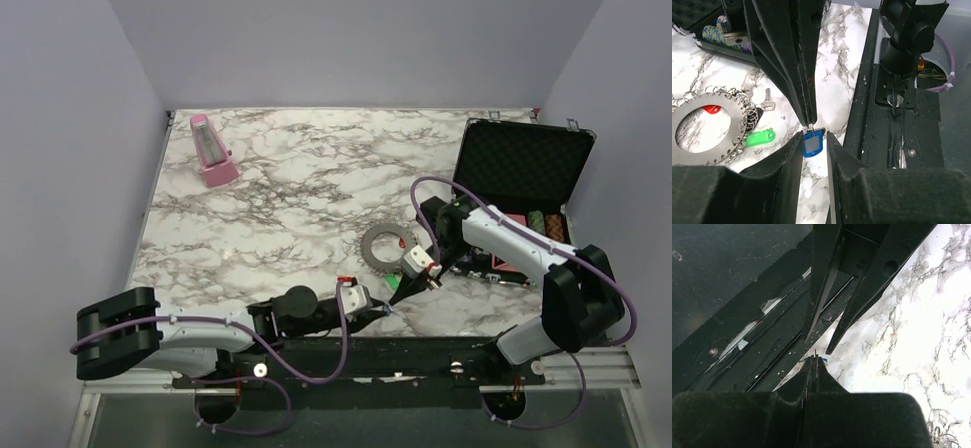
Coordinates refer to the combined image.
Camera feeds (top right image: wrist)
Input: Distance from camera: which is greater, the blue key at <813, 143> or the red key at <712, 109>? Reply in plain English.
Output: Of the blue key at <813, 143> and the red key at <712, 109>, the more distant from the viewpoint is the red key.
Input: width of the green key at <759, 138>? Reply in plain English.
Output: Side to side, the width of the green key at <759, 138> is about 0.8 in.
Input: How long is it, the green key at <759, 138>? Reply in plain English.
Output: A ruler laid along the green key at <759, 138> would read about 1.9 in.
